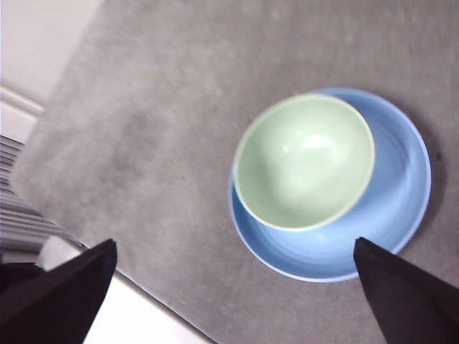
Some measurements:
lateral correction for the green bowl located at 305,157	right
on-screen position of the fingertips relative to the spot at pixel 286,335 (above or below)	above
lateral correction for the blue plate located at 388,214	right
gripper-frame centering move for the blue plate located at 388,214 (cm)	14.3 to the right, 7.6 down
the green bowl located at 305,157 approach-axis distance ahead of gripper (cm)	24.1
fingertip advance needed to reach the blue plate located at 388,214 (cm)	16.4
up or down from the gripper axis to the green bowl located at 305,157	down
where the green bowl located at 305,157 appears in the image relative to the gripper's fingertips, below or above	above
